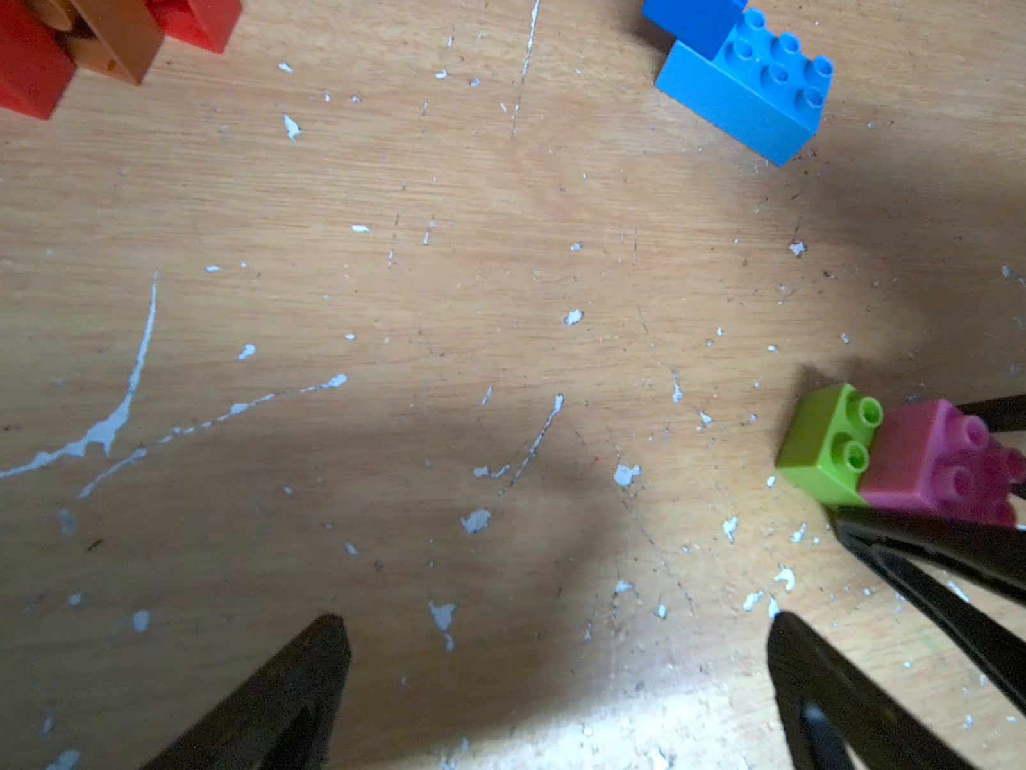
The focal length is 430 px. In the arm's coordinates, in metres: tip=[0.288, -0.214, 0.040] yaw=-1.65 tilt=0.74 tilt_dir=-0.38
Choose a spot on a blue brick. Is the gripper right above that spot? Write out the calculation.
Blue brick: pixel (757, 89)
Where the gripper would land: (517, 600)
Gap right in the picture ≈ 0.084 m
Gap up in the picture ≈ 0.167 m
Picture right, in the arm's axes = (cos(yaw), sin(yaw)) = (cos(-1.65), sin(-1.65)) = (-0.079, -0.997)
Picture up, in the arm's axes = (-sin(yaw), cos(yaw)) = (0.997, -0.079)
Move = gap right * picture right + gap up * picture up = 0.084 * (-0.079, -0.997) + 0.167 * (0.997, -0.079) = (0.160, -0.097) m
Target = tip + move = (0.288, -0.214) + (0.160, -0.097) = (0.448, -0.311) m
Length of the move = sqrt(0.160^2 + (-0.097)^2) = 0.187 m
Lined up (within 0.02 m)? 0.187 >= 0.02, so no
